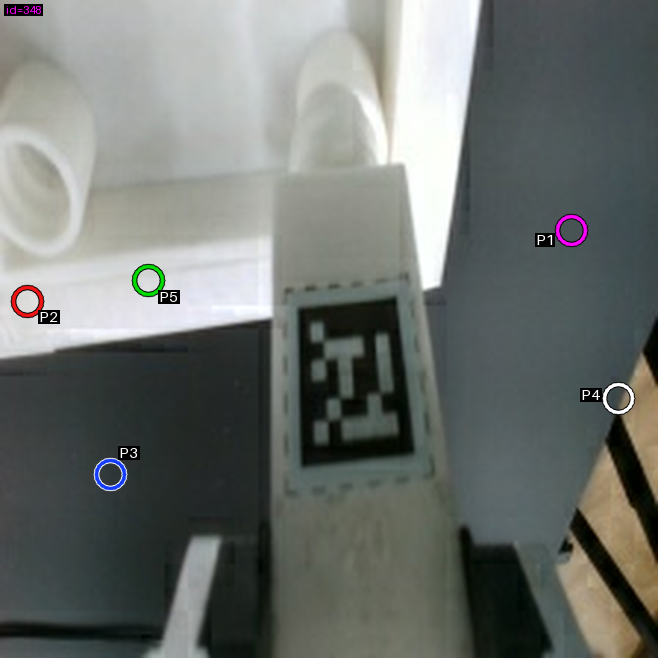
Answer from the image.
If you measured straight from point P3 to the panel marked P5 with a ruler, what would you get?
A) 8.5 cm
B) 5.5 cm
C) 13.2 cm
C
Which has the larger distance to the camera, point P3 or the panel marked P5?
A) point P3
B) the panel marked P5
A
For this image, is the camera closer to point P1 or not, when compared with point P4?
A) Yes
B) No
A
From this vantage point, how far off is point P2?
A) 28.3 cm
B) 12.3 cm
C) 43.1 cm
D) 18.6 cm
D
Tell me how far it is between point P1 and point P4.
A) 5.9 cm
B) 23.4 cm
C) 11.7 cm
C
